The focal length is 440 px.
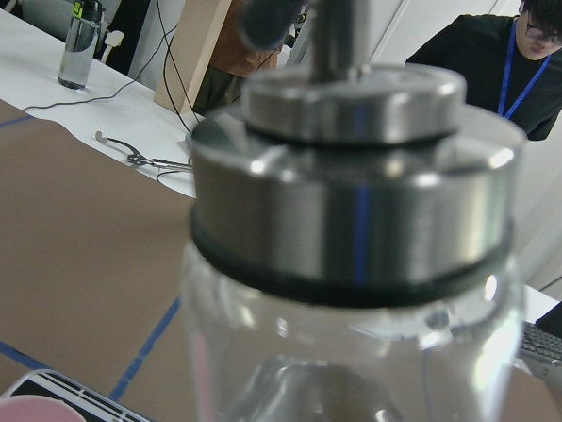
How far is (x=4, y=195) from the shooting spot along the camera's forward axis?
22.30 inches

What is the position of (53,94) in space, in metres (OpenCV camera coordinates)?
(-0.562, -0.287, 1.083)

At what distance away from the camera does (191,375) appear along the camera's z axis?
0.465 m

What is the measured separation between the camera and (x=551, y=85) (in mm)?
1210

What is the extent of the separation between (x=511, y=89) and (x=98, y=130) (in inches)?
43.89

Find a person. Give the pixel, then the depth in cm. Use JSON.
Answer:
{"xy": [524, 59], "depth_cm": 119.1}

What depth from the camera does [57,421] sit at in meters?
0.261

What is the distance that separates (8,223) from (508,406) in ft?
2.442

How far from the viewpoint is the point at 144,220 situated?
65.2 centimetres

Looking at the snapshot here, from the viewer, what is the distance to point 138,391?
0.423 meters

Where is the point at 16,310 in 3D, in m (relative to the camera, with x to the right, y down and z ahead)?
(-0.264, 0.099, 0.439)

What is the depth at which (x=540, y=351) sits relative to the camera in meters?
1.015

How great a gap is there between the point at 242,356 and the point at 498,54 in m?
1.240

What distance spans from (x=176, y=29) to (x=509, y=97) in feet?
3.194

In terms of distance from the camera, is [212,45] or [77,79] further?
[212,45]

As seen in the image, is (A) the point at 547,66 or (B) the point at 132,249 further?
(A) the point at 547,66

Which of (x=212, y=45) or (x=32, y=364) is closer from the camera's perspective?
(x=32, y=364)

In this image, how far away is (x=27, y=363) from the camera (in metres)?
0.399
